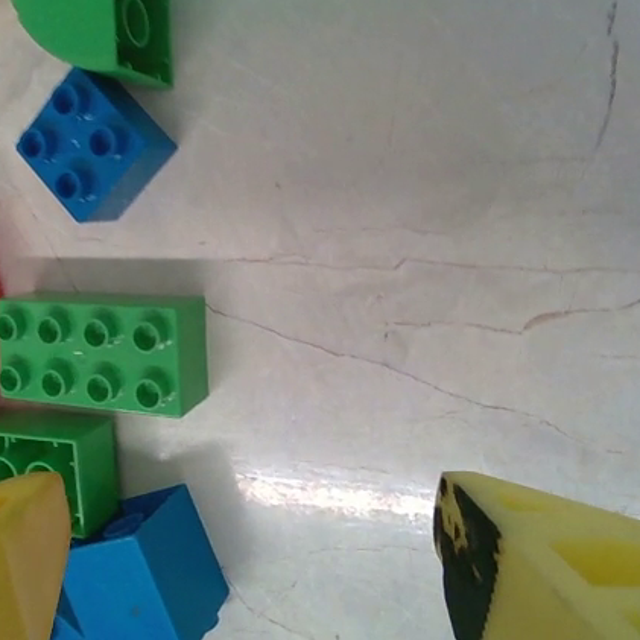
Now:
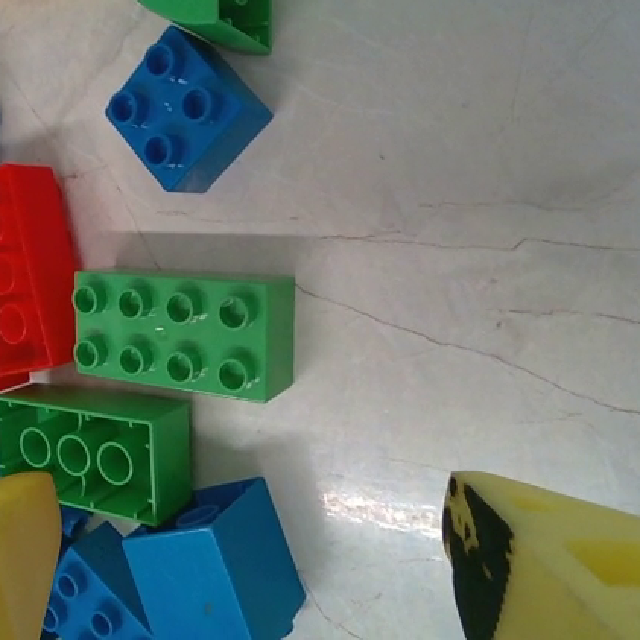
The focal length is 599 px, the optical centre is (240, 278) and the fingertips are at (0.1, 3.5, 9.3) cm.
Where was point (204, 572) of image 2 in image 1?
[130, 578]
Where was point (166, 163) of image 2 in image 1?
[76, 197]
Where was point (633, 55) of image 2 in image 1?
[486, 97]
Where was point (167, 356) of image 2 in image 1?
[87, 378]
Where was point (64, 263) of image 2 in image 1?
out of view
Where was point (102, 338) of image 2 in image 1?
[23, 363]
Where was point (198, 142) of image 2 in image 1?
[106, 176]
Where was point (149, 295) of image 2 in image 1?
[67, 322]
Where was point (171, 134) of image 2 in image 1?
[79, 170]
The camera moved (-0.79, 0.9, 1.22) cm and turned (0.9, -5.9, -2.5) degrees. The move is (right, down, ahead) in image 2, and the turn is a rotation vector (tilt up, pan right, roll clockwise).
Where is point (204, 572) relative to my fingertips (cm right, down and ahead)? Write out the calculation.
In image 1: (130, 578)
Lens distortion: small
With the camera's turn undone = (130, 578) rotated by (-0.9, 5.9, 2.5) degrees = (179, 582)
Shift in x = 179 - 204 = -25 px
Pixels from centre = 179 - 240 = -61 px
Depth = (focal length * move right - pixels from centre * move ahead) / shift = (599 * (-0.79) - (-61) * 1.22) / (-25) = (-473.21 - (-74.42)) / (-25) = -398.79 / (-25) = 16.0 cm
Right of the camera = (x - centre x) * depth / focal length = (204 - 240) * 16.0 / 599 = -1.0 cm
Down from the camera = (y - centre y) * depth / focal length = (572 - 278) * 16.0 / 599 = 7.9 cm
From the fingertips = (right, down, depth) - fingertips = (-1.0, 7.9, 16.0) - (0.1, 3.5, 9.3) = (-1.1, 4.4, 6.7) cm
Would the fingertips close on that exact spot? no
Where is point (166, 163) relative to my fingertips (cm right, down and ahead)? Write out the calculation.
In image 1: (76, 197)
Lens distortion: small
With the camera's turn undone = (76, 197) rotated by (-0.9, 5.9, 2.5) degrees = (144, 203)
Shift in y = 203 - 163 = 40 px
Pixels from centre = 203 - 278 = -75 px
Depth = (focal length * move down - pixels from centre * move ahead) / shift = (599 * 0.9 - (-75) * 1.22) / 40 = (539.1 - (-91.5)) / 40 = 630.6 / 40 = 15.8 cm
Right of the camera = (x - centre x) * depth / focal length = (166 - 240) * 15.8 / 599 = -2.0 cm
Down from the camera = (y - centre y) * depth / focal length = (163 - 278) * 15.8 / 599 = -3.0 cm
From the fingertips = (right, down, depth) - fingertips = (-2.0, -3.0, 15.8) - (0.1, 3.5, 9.3) = (-2.1, -6.5, 6.5) cm
Would the fingertips close on that exact spot? no
